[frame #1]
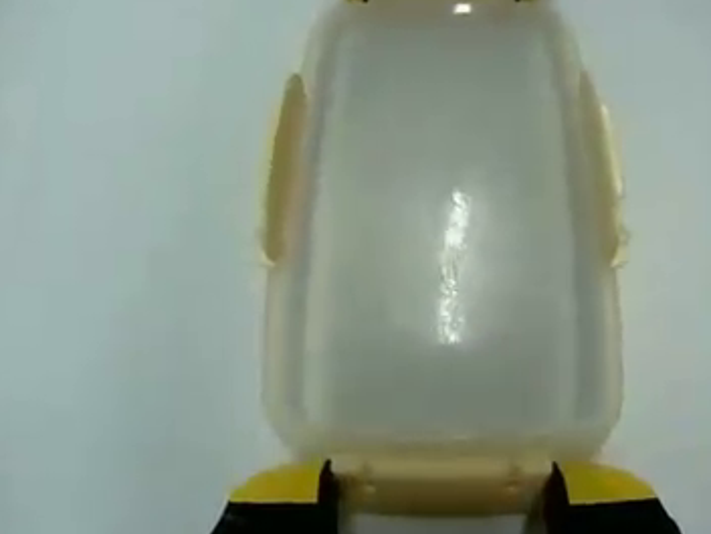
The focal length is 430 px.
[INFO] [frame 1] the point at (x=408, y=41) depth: 16 cm
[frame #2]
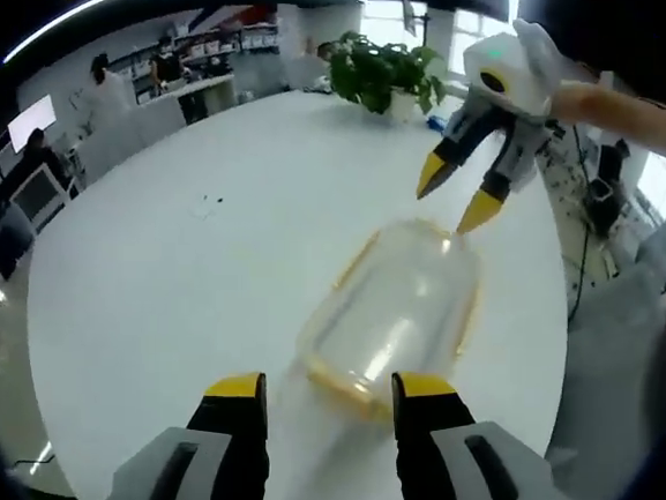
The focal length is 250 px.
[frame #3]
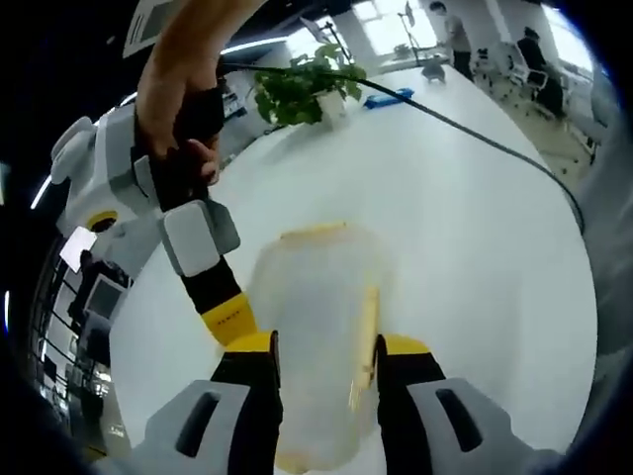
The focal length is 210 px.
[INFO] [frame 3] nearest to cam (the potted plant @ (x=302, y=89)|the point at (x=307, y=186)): the point at (x=307, y=186)
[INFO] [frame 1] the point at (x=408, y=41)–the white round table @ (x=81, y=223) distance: 17 cm
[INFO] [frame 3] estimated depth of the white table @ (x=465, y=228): 19 cm
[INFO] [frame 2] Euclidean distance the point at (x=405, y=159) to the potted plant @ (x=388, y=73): 27 cm
